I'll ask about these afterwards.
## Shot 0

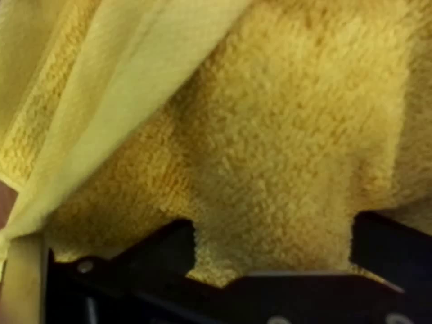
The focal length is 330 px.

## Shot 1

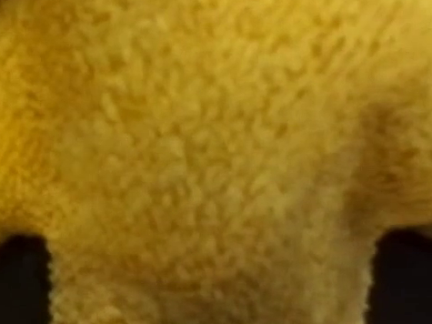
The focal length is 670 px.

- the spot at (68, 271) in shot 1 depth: 13.5 cm
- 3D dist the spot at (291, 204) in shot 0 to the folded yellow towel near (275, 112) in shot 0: 3.5 cm
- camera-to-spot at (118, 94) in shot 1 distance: 11.9 cm
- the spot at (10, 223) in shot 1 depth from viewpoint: 13.0 cm
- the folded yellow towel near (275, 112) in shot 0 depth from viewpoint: 11.2 cm
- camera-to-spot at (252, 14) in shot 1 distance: 11.7 cm
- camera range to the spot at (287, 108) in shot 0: 11.2 cm
